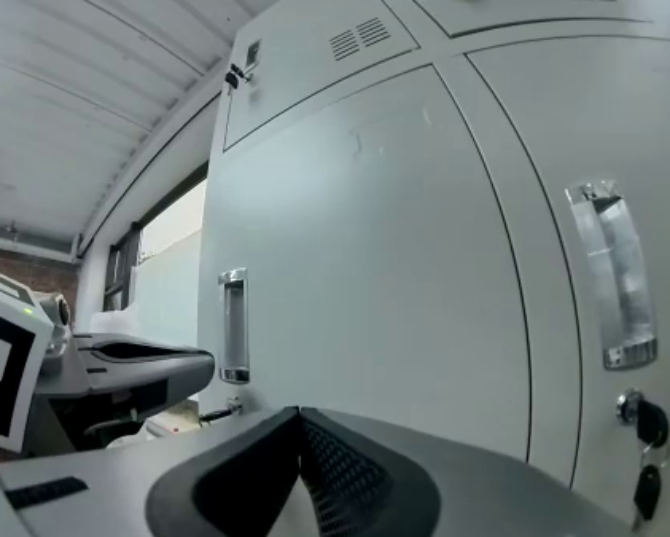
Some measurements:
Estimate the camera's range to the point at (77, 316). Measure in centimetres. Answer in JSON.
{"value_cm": 242.8}
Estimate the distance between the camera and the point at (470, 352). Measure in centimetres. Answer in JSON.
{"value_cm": 12.9}
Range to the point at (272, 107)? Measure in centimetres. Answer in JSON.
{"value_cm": 26.5}
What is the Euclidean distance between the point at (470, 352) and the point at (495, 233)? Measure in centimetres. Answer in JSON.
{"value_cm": 7.3}
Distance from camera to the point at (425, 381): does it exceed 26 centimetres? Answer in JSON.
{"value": false}
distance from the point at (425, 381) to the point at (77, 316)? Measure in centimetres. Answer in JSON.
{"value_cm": 465.1}
